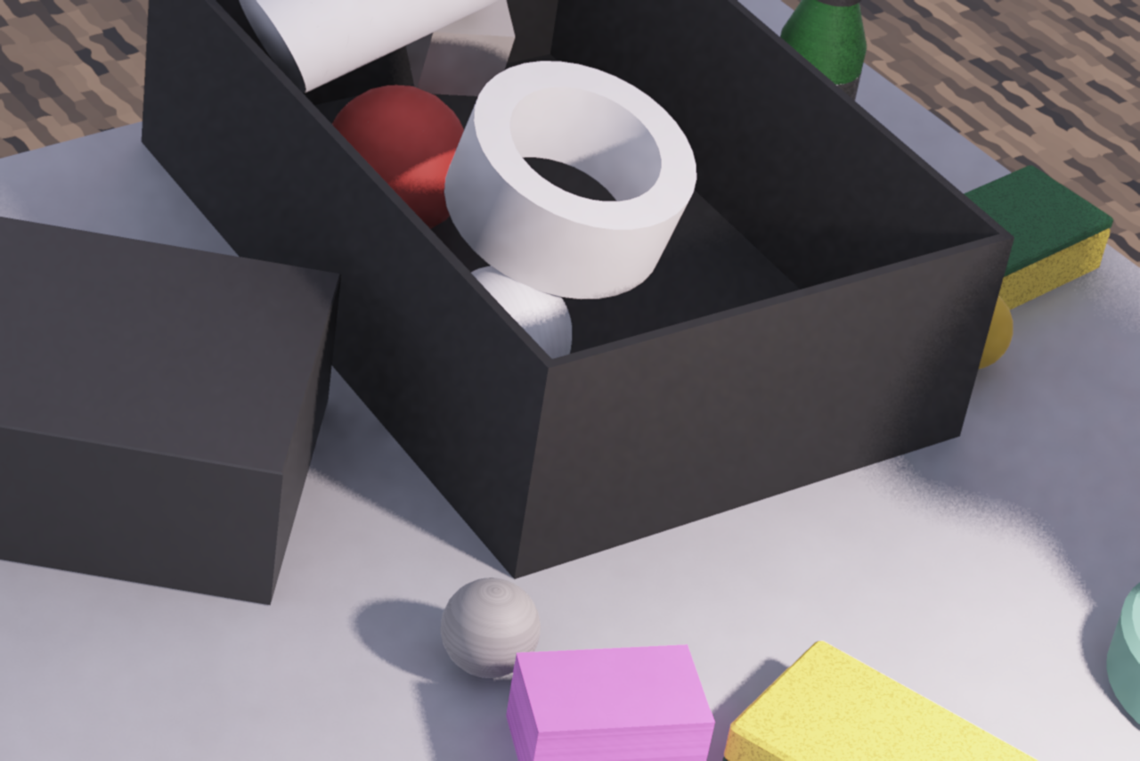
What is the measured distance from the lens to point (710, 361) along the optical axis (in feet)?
4.240

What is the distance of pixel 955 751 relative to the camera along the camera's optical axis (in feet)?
3.995

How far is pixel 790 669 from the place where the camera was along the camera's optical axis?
1.244 meters

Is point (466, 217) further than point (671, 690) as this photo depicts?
Yes

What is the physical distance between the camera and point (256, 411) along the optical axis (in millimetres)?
1257

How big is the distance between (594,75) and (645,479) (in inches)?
8.49

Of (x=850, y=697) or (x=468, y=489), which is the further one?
(x=468, y=489)

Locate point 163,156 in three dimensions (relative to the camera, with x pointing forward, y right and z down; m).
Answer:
(1.525, -0.213, -0.117)

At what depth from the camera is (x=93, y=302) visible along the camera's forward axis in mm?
1302

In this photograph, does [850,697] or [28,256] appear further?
[28,256]

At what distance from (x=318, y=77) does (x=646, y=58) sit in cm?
22.9

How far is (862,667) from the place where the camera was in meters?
1.251

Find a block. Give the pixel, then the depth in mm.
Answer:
(609, 706), 1197 mm

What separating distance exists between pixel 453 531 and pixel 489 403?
0.242 ft

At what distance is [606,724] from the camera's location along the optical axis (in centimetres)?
118.8

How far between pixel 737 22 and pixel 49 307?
1.342ft

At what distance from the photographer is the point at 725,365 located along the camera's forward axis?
130.0cm

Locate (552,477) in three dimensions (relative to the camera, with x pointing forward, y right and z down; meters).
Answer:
(1.279, -0.008, 0.042)
